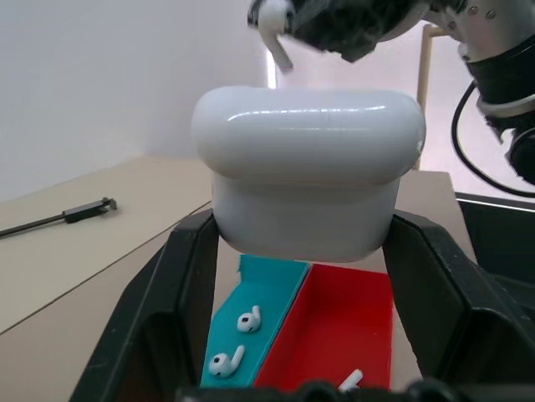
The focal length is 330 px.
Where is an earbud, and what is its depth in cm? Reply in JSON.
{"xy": [221, 368], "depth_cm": 22.0}
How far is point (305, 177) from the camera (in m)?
0.073
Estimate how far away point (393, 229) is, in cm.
9.2
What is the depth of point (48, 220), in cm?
47.3
